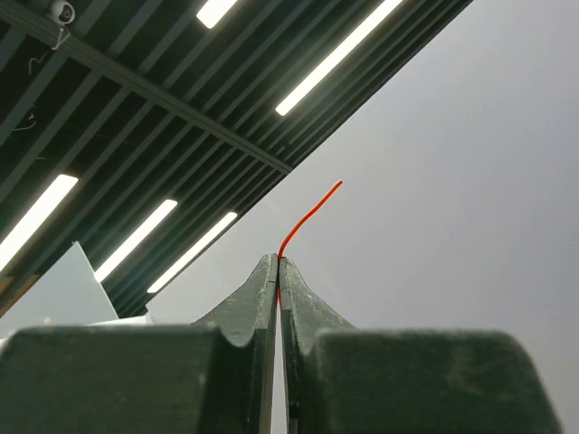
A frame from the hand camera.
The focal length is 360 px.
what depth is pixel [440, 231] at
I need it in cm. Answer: Approx. 57.1 centimetres
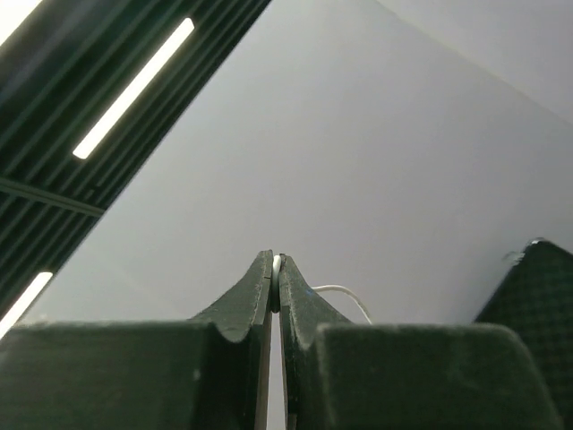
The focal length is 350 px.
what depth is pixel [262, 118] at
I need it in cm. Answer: Approx. 75.0 centimetres
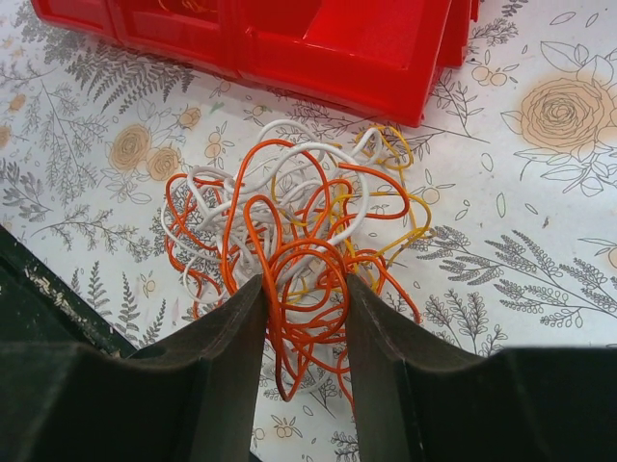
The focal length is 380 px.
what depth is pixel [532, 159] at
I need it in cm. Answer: Approx. 19.0 centimetres
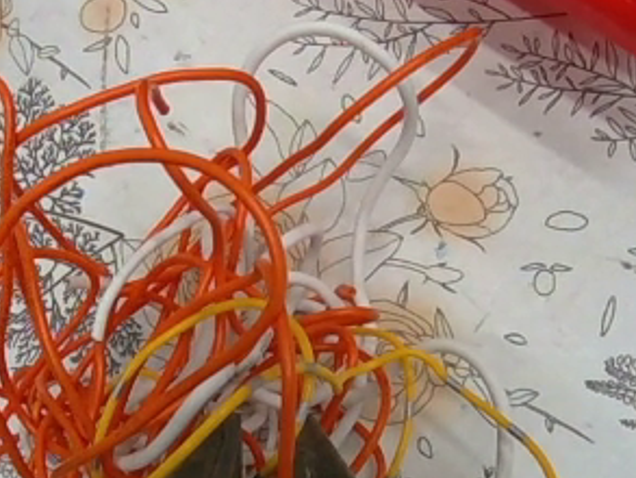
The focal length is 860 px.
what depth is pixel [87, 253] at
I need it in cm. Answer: Approx. 20.5 centimetres
